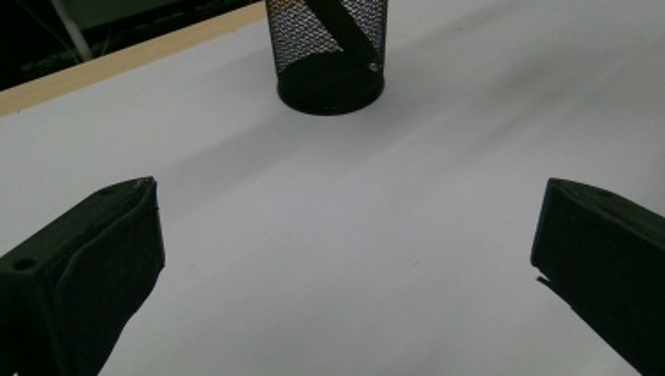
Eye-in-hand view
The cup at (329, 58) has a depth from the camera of 0.245 m.
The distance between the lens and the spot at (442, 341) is 0.160 m.
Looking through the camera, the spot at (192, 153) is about 0.250 m away.
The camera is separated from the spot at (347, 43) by 0.240 m.
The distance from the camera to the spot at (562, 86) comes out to 0.286 m.
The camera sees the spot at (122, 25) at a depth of 1.618 m.
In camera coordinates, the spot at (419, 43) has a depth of 0.342 m.
